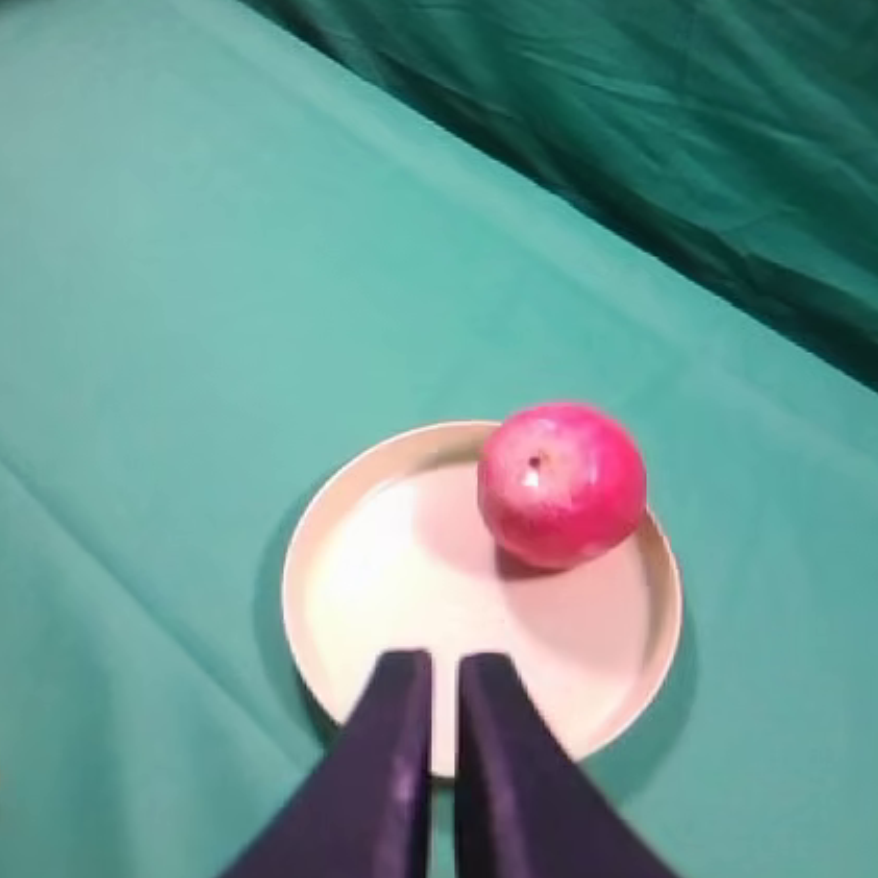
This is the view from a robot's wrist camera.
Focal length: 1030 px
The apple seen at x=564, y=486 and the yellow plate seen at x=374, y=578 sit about 10.5 cm from each other.
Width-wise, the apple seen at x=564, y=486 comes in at 7.2 cm.
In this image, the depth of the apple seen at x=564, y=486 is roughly 42.2 cm.
